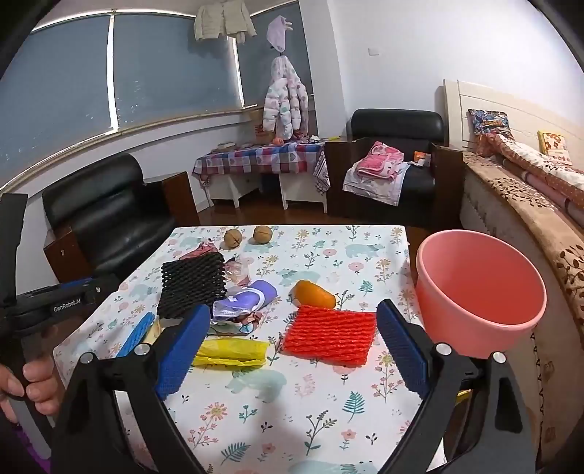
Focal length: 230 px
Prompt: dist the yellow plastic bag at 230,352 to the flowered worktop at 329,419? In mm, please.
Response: around 115 mm

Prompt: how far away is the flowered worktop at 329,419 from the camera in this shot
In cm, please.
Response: around 14.3 cm

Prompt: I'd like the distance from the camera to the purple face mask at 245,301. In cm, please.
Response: around 22.8 cm

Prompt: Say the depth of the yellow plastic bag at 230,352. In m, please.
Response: around 0.198 m

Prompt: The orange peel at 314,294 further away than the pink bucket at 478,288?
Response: no

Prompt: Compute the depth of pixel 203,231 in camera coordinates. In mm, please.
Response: around 479 mm

